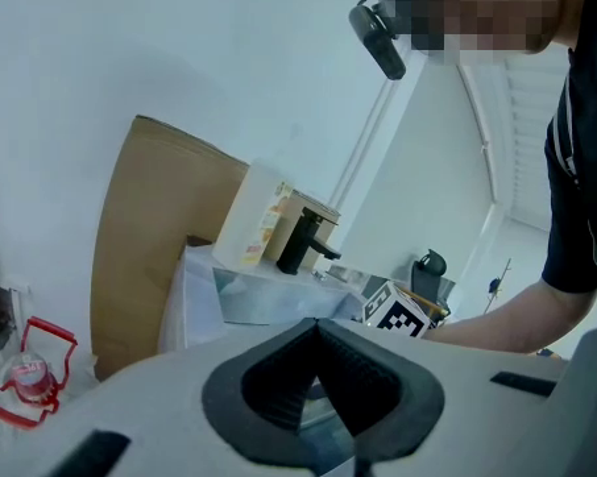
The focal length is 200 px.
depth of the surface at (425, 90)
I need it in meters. Looks like 0.937 meters.
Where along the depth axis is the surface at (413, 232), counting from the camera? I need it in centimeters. That's 142.0 centimeters.
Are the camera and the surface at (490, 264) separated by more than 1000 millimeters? yep
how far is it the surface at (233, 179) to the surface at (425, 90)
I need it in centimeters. Close to 136.2 centimeters.
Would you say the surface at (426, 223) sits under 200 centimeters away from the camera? yep
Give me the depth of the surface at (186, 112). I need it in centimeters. I'd estimate 36.7 centimeters.
